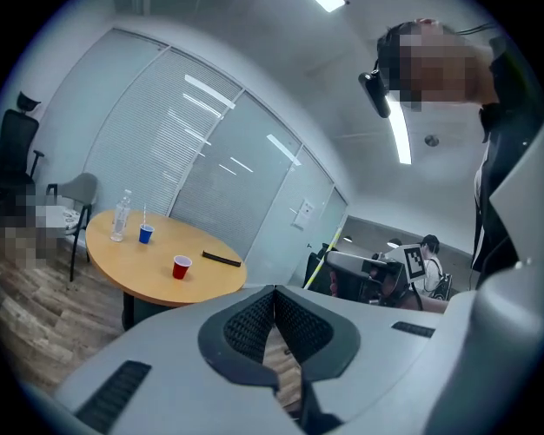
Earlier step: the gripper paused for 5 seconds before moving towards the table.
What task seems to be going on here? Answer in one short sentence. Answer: A gripper seems to be getting ready to handle items on a table, though the exact task isn't clear.
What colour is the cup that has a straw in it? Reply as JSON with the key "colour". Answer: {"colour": "blue"}
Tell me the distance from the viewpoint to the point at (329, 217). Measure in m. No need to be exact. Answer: 2.6 m.
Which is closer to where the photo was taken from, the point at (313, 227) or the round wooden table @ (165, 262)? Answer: The round wooden table @ (165, 262).
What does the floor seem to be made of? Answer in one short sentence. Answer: The floor seems to be made of wood or wood-look planks.
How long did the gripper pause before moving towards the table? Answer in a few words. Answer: 5 seconds
